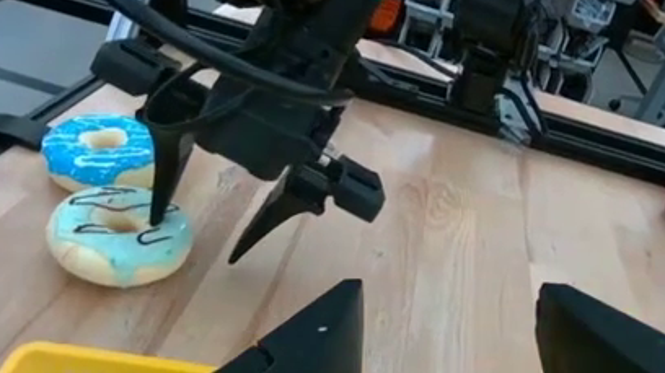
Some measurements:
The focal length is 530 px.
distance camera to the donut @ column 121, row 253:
313 mm
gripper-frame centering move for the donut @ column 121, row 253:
175 mm to the left, 78 mm down
